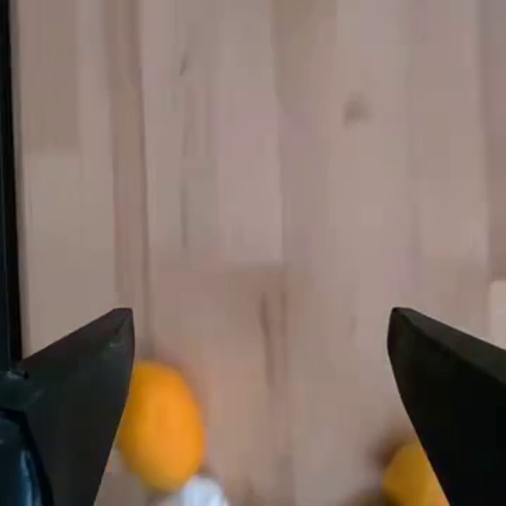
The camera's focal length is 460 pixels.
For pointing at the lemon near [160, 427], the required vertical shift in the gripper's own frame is down.
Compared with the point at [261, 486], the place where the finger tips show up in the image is higher.
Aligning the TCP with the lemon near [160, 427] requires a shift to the left.
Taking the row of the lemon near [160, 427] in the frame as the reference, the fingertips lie above it.
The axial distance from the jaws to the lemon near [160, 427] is 4.8 inches.
